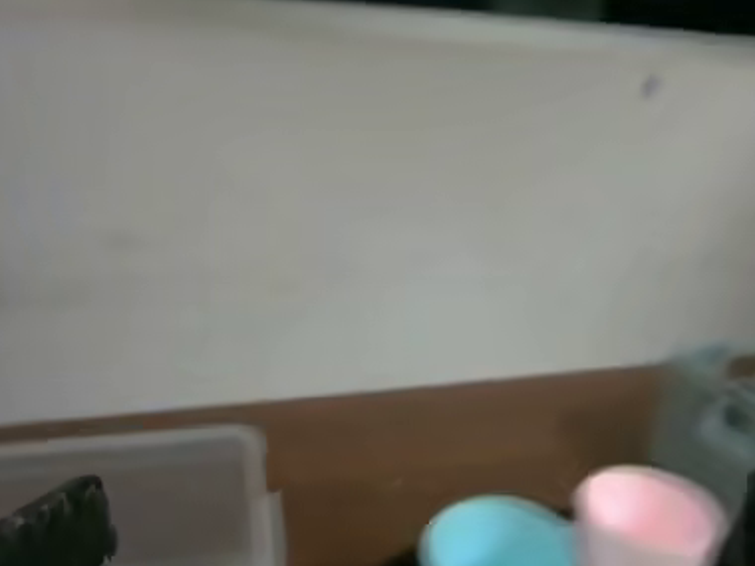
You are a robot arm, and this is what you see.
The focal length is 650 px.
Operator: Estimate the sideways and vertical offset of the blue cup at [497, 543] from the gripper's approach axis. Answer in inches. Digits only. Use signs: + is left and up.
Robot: -1.5, -8.4
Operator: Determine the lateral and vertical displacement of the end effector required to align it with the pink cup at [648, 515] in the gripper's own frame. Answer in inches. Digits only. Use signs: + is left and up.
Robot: -4.9, -8.3
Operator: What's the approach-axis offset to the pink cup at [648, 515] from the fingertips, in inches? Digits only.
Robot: 7.9
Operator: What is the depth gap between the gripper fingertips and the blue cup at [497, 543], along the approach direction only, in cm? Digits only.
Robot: 18.3
